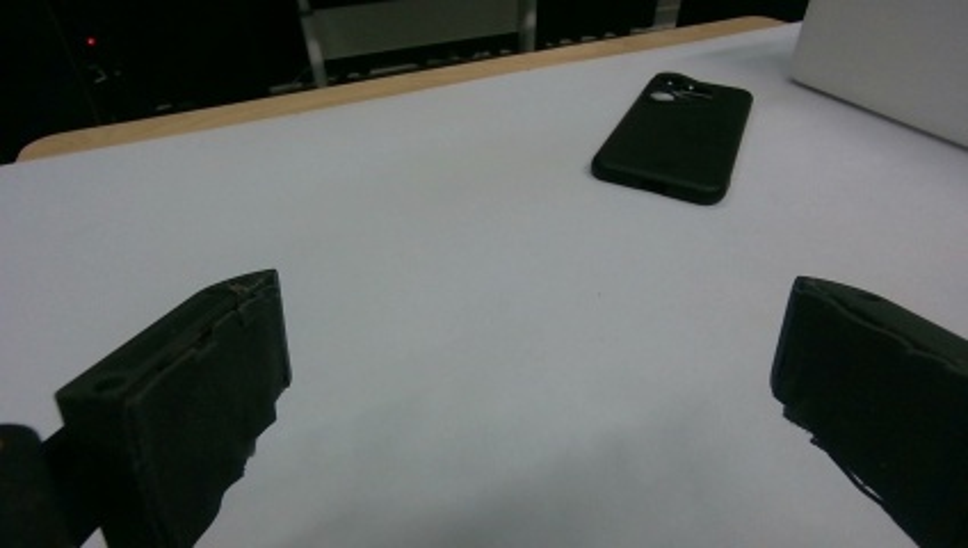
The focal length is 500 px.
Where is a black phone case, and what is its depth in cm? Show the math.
Pixel: (676, 138)
Opposite edges: (618, 121), (736, 150)
Size in the image = sqrt((736 - 618)^2 + (150 - 121)^2) = 122 px
Actual size ≈ 7.5 cm
Distance from the camera = focal length * actual size / size in the image = 500 * 7.5 / 122 = 30.7 cm
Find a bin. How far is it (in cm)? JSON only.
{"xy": [886, 58], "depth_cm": 34.1}
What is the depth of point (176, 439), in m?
0.063
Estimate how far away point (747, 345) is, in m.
0.200
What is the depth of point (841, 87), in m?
0.374
